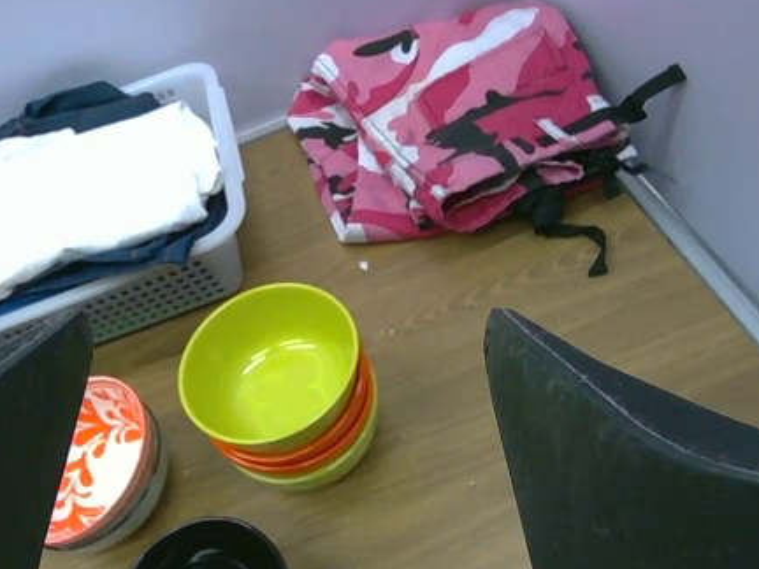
- Robot, how far forward along the approach axis is the orange bowl at pixel (325, 457) from your fingertips in metres?
- 0.083 metres
- How much more must the gripper move forward for its fingers to be level with the lime-yellow bowl at pixel (266, 369) in metres?
- 0.148 metres
- How far do I shift left or right to line up with the orange bowl at pixel (325, 457) in metres?
- 0.015 metres to the right
- The lime-yellow bowl at pixel (266, 369): left or right of the hand?
- left
